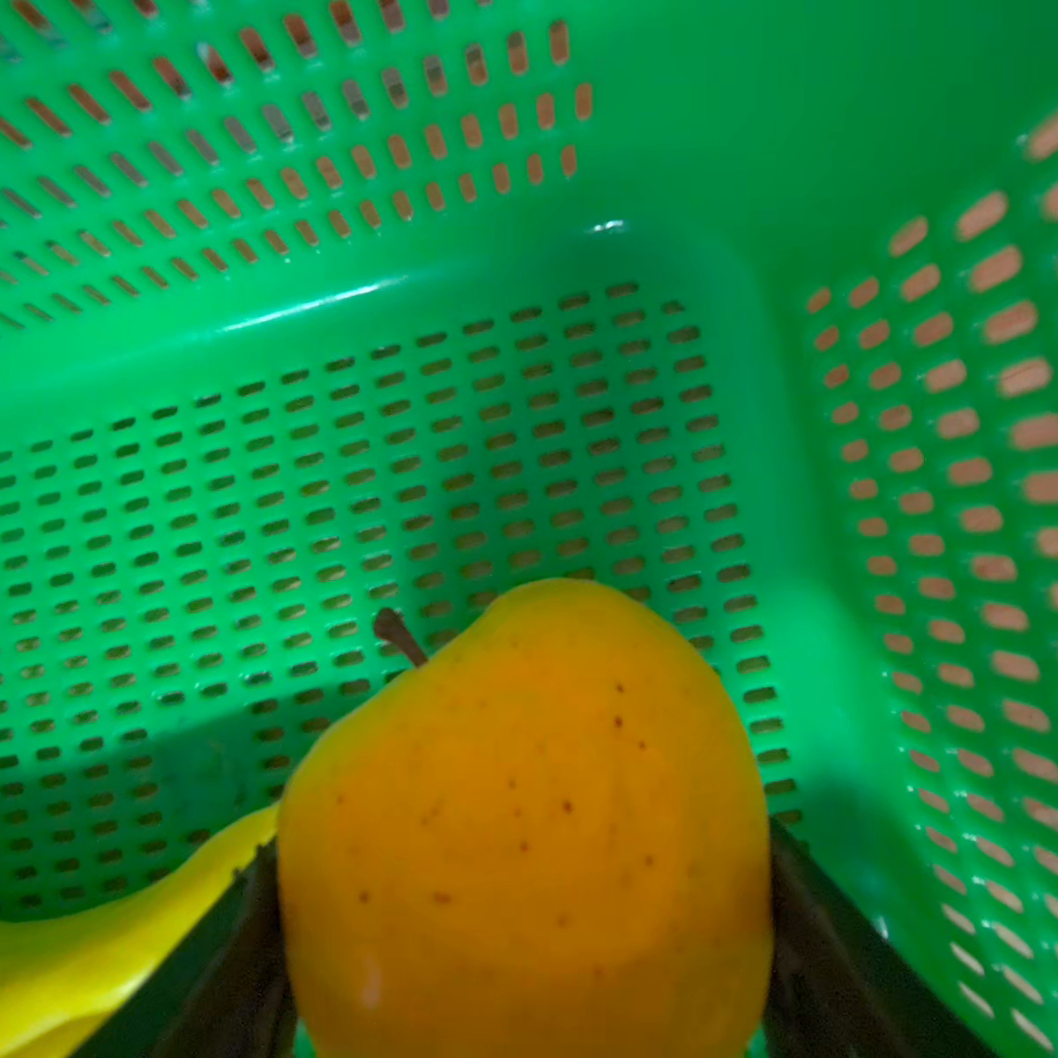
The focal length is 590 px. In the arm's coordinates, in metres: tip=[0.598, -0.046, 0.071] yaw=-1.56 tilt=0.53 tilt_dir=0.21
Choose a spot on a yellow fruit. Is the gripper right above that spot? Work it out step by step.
Yellow fruit: at (524, 821)
Spot straight below the gripper: (537, 857)
Gap right in the picture ≈ 0.001 m
Gap up in the picture ≈ 0.015 m
Picture right, in the arm's axes = (cos(yaw), sin(yaw)) = (cos(-1.56), sin(-1.56)) = (0.011, -1.000)
Picture up, in the arm's axes = (-sin(yaw), cos(yaw)) = (1.000, 0.011)
Move = gap right · picture right + gap up · picture up = 0.001 · (0.011, -1.000) + 0.015 · (1.000, 0.011) = (0.015, -0.001) m
New position = tip + move = (0.598, -0.046) + (0.015, -0.001) = (0.613, -0.047) m
Length of the move = √(0.015² + (-0.001)²) = 0.015 m
Lined up (within 0.02 m)? 0.015 < 0.02, so yes
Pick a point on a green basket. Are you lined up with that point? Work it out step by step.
Green basket: at (870, 328)
Spot straight below the gripper: (537, 857)
Gap right in the picture ≈ 0.060 m
Gap up in the picture ≈ 0.085 m
Picture right, in the arm's axes = (cos(yaw), sin(yaw)) = (cos(-1.56), sin(-1.56)) = (0.011, -1.000)
Picture up, in the arm's axes = (-sin(yaw), cos(yaw)) = (1.000, 0.011)
Move = gap right · picture right + gap up · picture up = 0.060 · (0.011, -1.000) + 0.085 · (1.000, 0.011) = (0.086, -0.059) m
New position = tip + move = (0.598, -0.046) + (0.086, -0.059) = (0.684, -0.105) m
Length of the move = √(0.086² + (-0.059)²) = 0.104 m
Lined up (within 0.02 m)? 0.104 ≥ 0.02, so no
